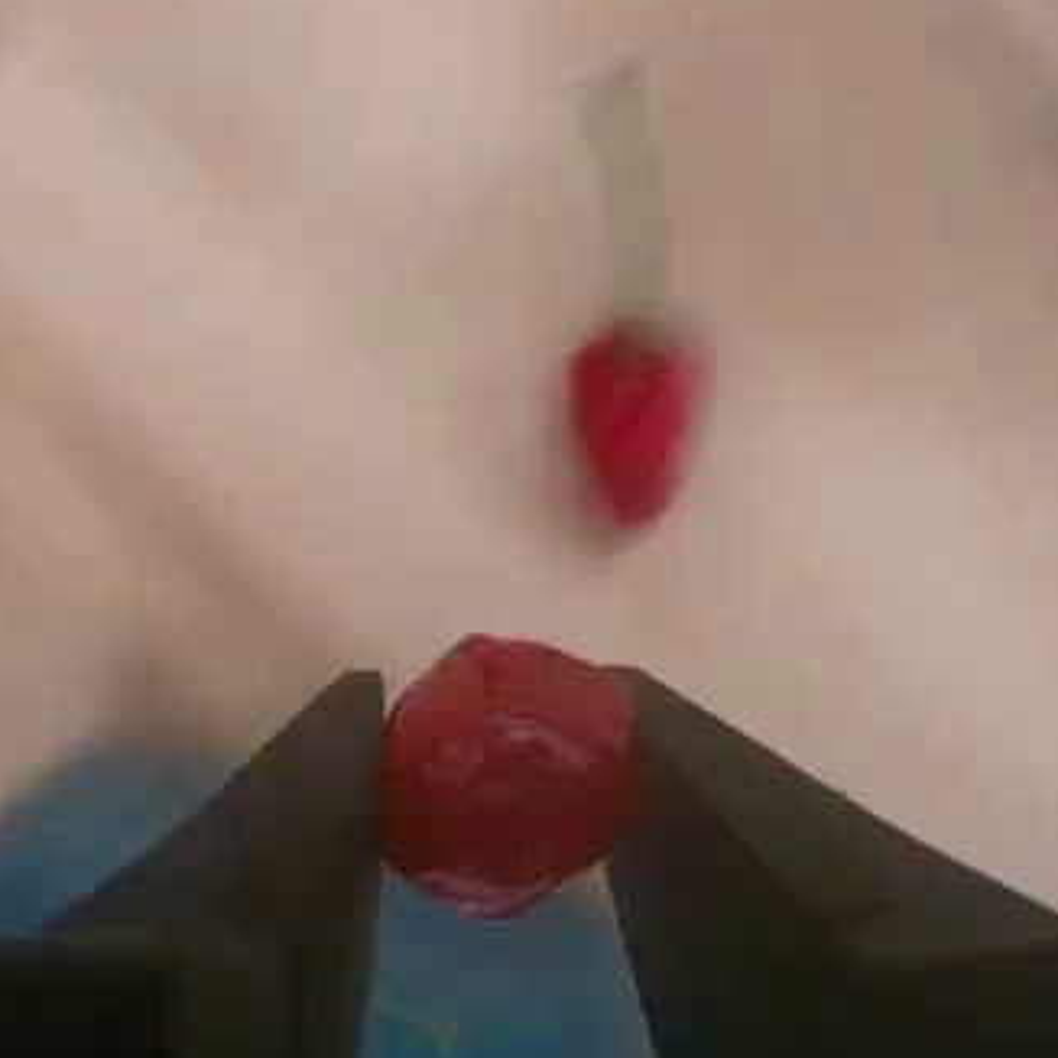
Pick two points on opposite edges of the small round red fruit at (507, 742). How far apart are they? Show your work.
Actual span: about 2.3 cm
Edges: (507, 640), (507, 913)
Span in pixels = 913 - 640 = 273 px
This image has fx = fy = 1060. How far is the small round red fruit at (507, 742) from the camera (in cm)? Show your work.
Distance from the camera = focal length * actual span / span in pixels = 1060 * 2.3 / 273 = 8.9 cm
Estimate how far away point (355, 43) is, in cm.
15.7
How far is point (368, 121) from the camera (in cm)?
16.2
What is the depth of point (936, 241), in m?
0.143
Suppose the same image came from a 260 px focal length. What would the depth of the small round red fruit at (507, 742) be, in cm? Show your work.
Distance from the camera = focal length * actual span / span in pixels = 260 * 2.3 / 273 = 2.2 cm
